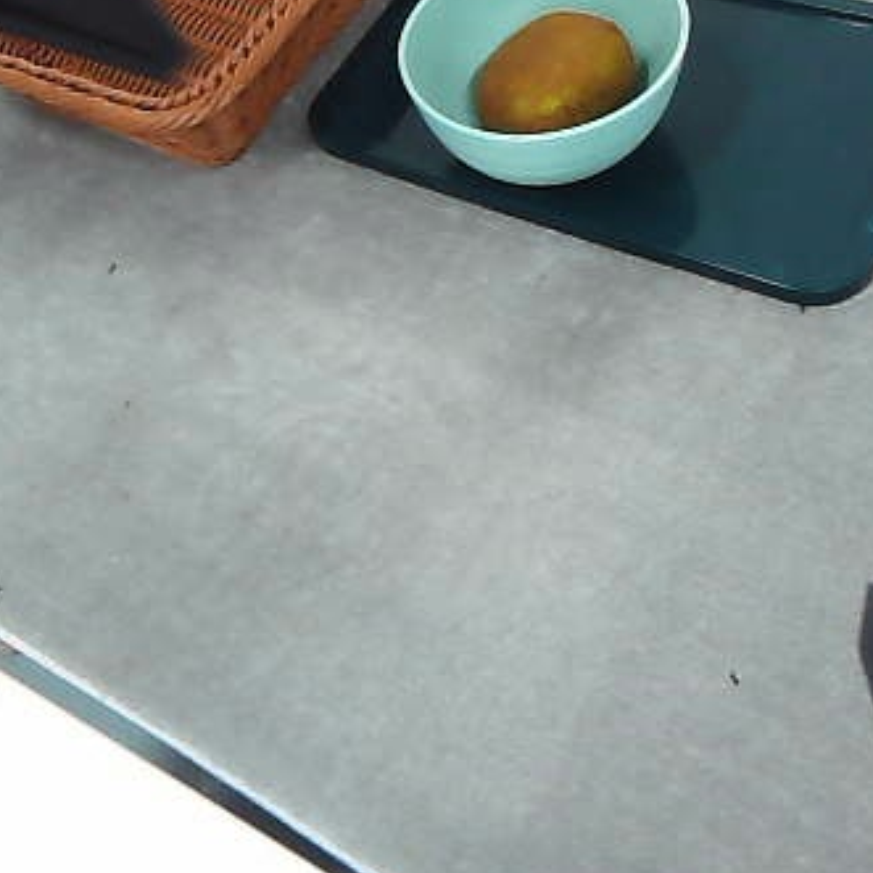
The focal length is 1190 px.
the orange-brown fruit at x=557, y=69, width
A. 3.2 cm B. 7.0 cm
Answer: B. 7.0 cm
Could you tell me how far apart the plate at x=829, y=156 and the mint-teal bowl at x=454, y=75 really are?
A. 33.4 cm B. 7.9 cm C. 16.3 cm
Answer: C. 16.3 cm
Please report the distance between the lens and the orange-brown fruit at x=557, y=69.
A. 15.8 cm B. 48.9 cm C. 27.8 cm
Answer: B. 48.9 cm
